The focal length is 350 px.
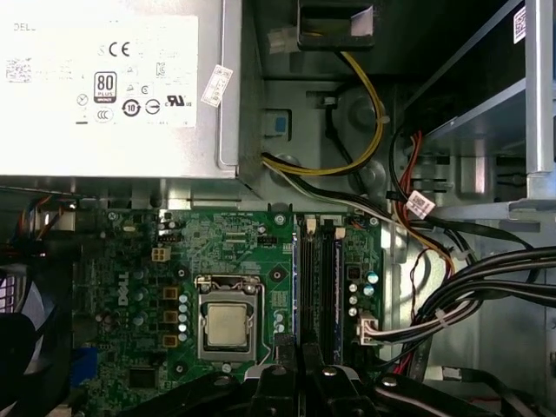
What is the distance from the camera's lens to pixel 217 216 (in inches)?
10.64

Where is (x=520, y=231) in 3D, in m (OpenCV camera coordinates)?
(0.155, 0.012, 0.216)

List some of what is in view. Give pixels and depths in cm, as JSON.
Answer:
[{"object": "square silver processor socket", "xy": [225, 324], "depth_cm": 26.1}]

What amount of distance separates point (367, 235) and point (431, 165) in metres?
0.075

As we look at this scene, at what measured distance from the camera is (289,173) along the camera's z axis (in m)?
0.258

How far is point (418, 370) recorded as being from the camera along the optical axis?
0.205m

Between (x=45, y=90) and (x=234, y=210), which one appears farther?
(x=234, y=210)

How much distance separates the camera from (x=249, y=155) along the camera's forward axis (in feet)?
0.546

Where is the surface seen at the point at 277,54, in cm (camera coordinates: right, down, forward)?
(0.1, -10.6, 23.0)

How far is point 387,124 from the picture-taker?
0.901ft

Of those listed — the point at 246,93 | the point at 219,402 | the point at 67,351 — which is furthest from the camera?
the point at 67,351

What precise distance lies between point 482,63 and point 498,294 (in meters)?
0.122

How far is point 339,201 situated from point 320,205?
0.015 metres

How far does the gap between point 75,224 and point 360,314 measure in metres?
0.217

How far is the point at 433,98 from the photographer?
0.215 m

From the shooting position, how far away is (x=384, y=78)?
26.8cm

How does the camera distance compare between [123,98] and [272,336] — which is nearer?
[123,98]

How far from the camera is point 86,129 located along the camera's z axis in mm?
130
